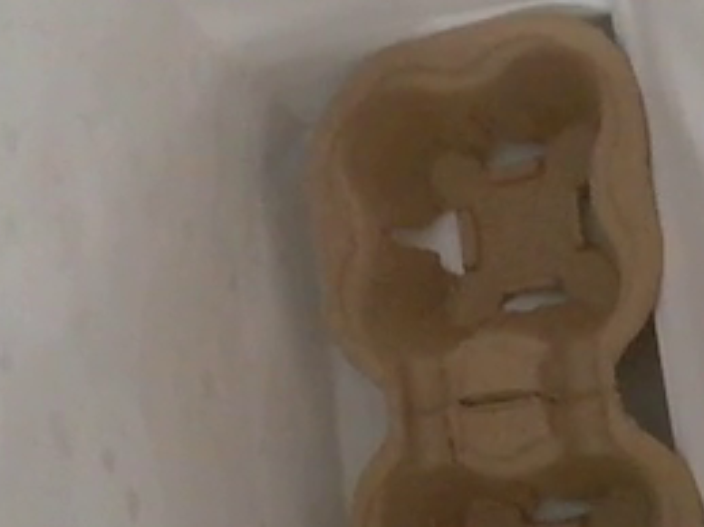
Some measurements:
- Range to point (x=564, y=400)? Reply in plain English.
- Close to 289 mm.
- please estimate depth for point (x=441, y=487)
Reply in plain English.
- Maybe 303 mm.
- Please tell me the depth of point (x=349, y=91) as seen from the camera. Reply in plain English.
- 315 mm from the camera.
